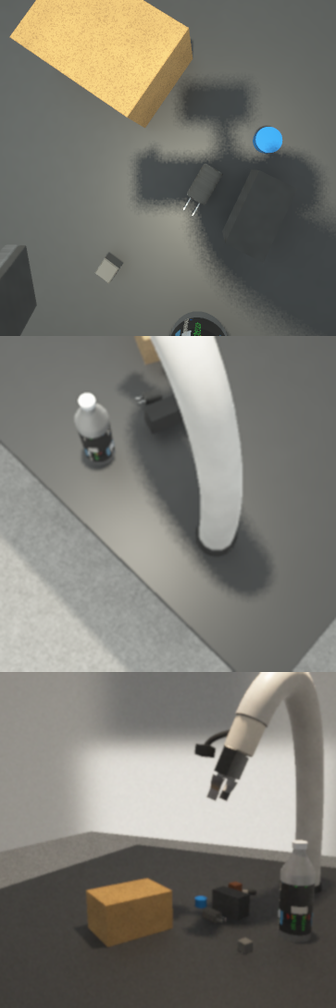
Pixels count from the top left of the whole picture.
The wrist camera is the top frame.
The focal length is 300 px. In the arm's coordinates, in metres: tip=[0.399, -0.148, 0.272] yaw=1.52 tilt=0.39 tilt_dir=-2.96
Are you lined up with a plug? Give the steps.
Plug: pixel (204, 185)
Where the gripper would land: (206, 191)
Offset right in the image ~ -0.002 m
Offset up in the image ~ 0.007 m
Image right, in the arm's axes = (cos(yaw), sin(yaw)) = (cos(1.52), sin(1.52)) = (0.051, 0.999)
Image up, in the arm's axes = (-sin(yaw), cos(yaw)) = (-0.999, 0.051)
Move = offset right * image right + offset up * image up = -0.002 * (0.051, 0.999) + 0.007 * (-0.999, 0.051) = (-0.007, -0.002) m
New position = tip + move = (0.399, -0.148) + (-0.007, -0.002) = (0.392, -0.150) m
Length of the move = sqrt((-0.007)**2 + (-0.002)**2) = 0.007 m
Lined up (within 0.02 m)? 0.007 < 0.02, so yes
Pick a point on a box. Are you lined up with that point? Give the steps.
Box: pixel (107, 40)
Where the gripper would land: (206, 191)
Offset right in the image ~ -0.099 m
Offset up in the image ~ 0.164 m
Image right, in the arm's axes = (cos(yaw), sin(yaw)) = (cos(1.52), sin(1.52)) = (0.051, 0.999)
Image up, in the arm's axes = (-sin(yaw), cos(yaw)) = (-0.999, 0.051)
Move = offset right * image right + offset up * image up = -0.099 * (0.051, 0.999) + 0.164 * (-0.999, 0.051) = (-0.169, -0.091) m
New position = tip + move = (0.399, -0.148) + (-0.169, -0.091) = (0.230, -0.239) m
Length of the move = sqrt((-0.169)**2 + (-0.091)**2) = 0.192 m
Lined up (within 0.02 m)? 0.192 >= 0.02, so no
